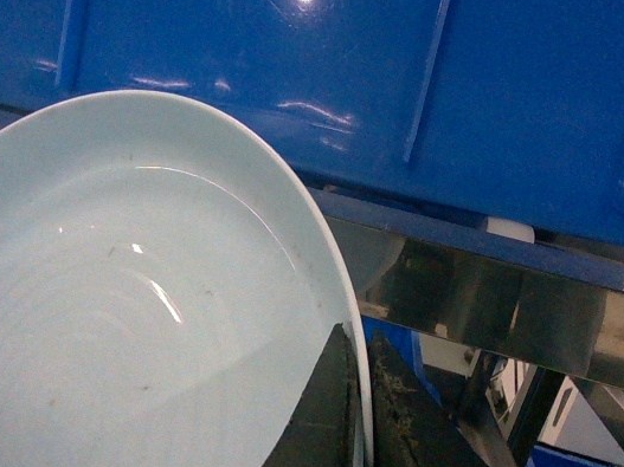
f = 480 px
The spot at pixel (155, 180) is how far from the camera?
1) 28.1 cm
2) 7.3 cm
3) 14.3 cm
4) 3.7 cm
3
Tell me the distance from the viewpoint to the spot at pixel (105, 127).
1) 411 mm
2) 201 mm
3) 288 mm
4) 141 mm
4
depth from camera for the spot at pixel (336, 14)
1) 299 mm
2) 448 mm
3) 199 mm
3
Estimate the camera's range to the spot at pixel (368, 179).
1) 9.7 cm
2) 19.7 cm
2
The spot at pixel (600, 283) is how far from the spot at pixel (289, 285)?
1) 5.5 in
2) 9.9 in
1
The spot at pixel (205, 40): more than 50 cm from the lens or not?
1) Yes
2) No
2
